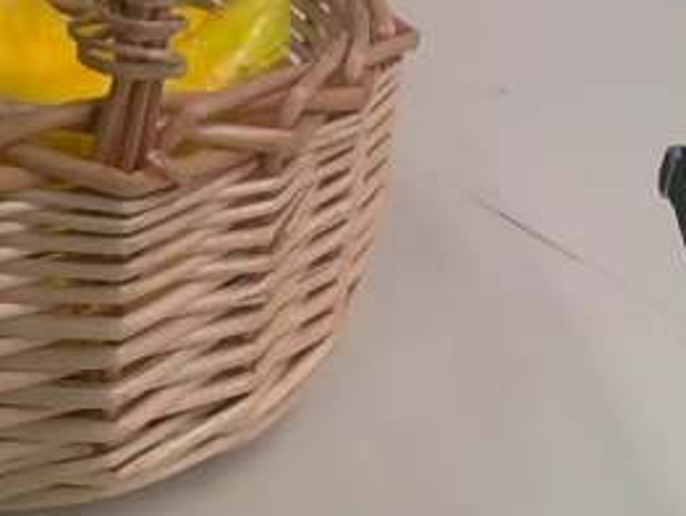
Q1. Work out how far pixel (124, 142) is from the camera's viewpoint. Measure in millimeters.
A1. Around 177 millimeters.

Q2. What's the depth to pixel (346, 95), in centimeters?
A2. About 21.5 centimeters from the camera.

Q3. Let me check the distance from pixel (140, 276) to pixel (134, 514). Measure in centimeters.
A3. Looks like 6.9 centimeters.

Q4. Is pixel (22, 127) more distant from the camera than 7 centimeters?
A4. Yes.

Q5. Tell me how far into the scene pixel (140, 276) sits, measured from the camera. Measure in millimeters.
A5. Maybe 195 millimeters.

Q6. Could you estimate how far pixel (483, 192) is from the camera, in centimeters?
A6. The camera is 40.7 centimeters from pixel (483, 192).

